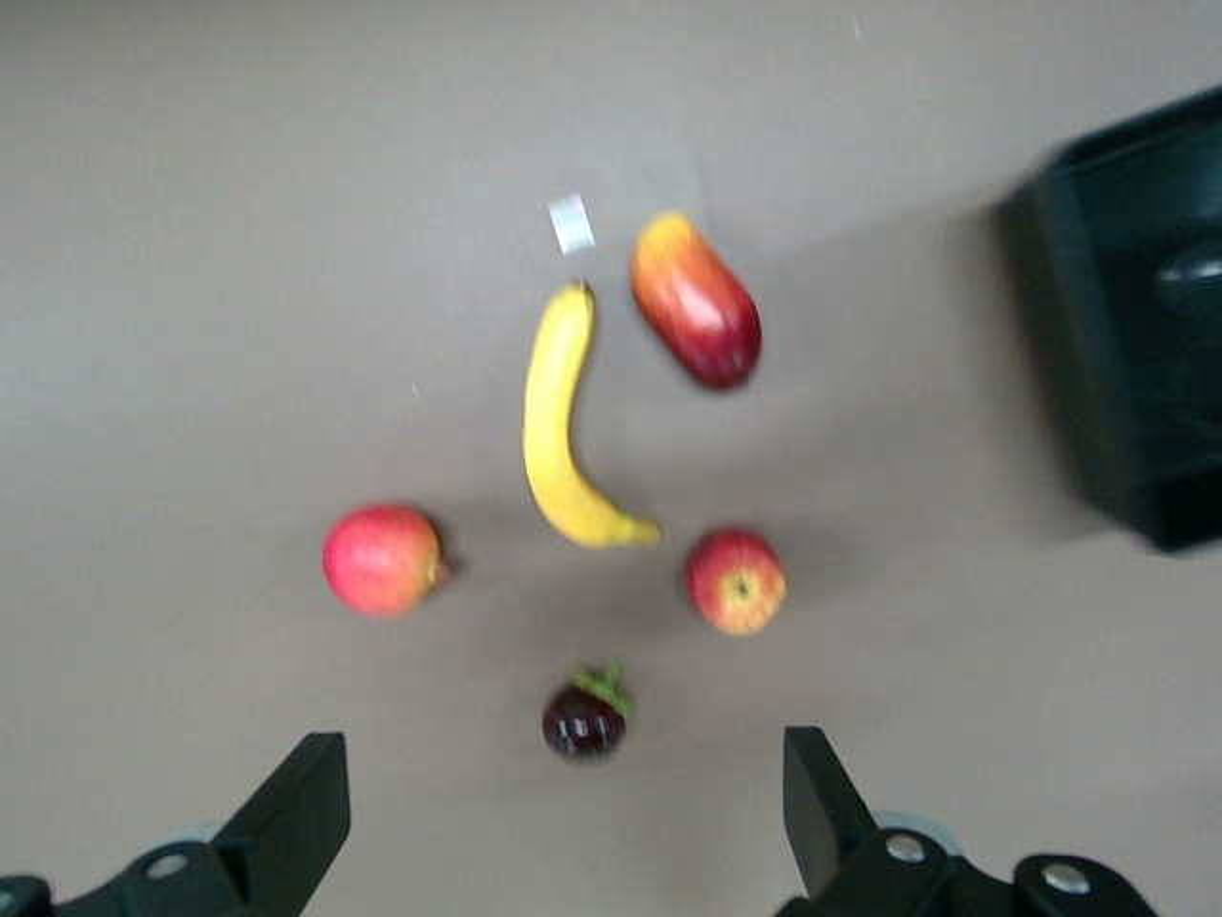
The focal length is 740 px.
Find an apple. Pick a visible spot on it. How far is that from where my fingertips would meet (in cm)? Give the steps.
Where the fingertips would meet: pixel (570, 746), depth ≈ 16.4 cm
Apple: pixel (736, 577), depth ≈ 49.4 cm
Ahead = object depth − fingertip depth = 49.4 − 16.4 = 33.0 cm
Right of the fingertips ≈ 9.0 cm
Down from the fingertips ≈ 1.2 cm
Straight-line distance = √(ahead² + right² + down²) = √(33.0² + 9.0² + 1.2²) = 34.2 cm
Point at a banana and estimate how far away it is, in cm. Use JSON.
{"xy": [569, 501], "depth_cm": 51.6}
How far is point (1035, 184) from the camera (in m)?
0.503
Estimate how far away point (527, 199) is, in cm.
51.0
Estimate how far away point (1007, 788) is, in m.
0.596
